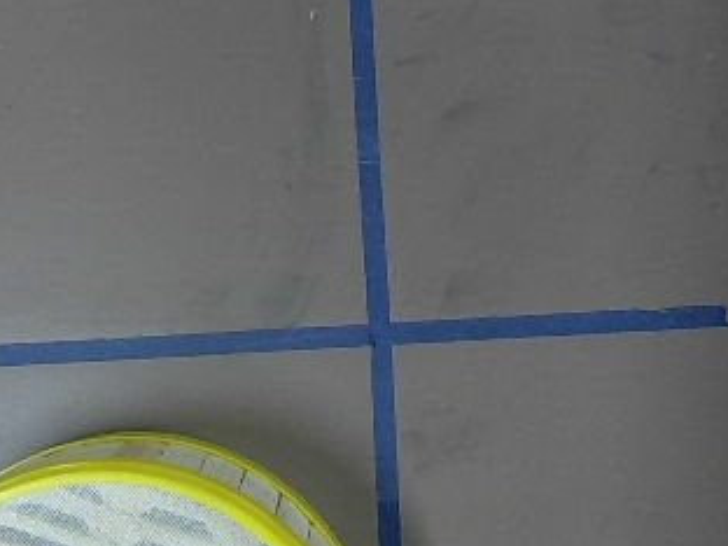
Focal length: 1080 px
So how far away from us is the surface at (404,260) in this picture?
It's 19.0 inches away.
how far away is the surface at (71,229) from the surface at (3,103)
2.5 inches
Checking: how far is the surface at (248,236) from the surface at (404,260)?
2.8 inches or so.
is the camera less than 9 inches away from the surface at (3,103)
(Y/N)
N
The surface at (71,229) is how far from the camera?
About 19.0 inches from the camera.
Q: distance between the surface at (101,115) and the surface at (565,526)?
About 11.0 inches, straight-line.
